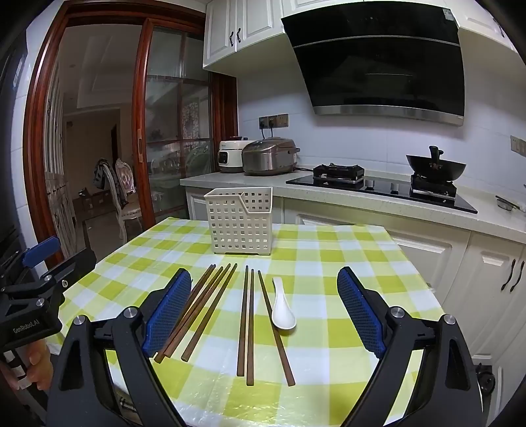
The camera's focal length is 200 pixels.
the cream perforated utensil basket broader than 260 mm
no

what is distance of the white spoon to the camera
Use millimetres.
From the look of it, the white spoon is 267 mm from the camera.

